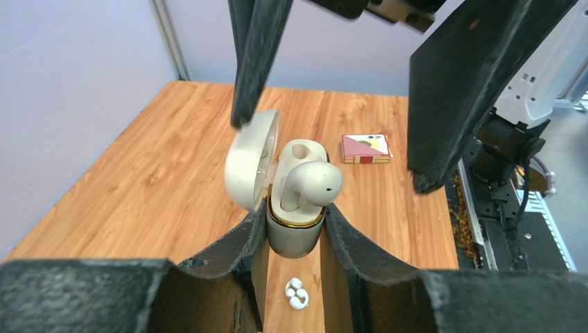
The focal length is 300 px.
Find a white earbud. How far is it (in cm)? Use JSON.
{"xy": [313, 183], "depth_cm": 9.7}
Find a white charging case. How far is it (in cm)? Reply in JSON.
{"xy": [256, 175], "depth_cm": 10.1}
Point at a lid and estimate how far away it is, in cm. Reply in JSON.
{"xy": [252, 150], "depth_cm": 10.3}
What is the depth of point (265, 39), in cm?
8.2
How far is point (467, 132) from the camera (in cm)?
9.7
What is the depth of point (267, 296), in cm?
42.2
